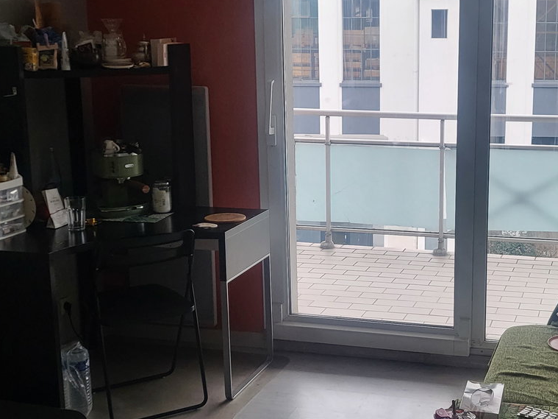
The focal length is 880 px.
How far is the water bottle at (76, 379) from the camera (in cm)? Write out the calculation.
Opposite edges: (78, 340), (83, 414)
True size ≈ 31.1 cm
Apparent size = sqrt((83 - 78)^2 + (414 - 340)^2) = 74 px
Depth = focal length * true size / apparent size = 880 * 31.1 / 74 = 369.8 cm
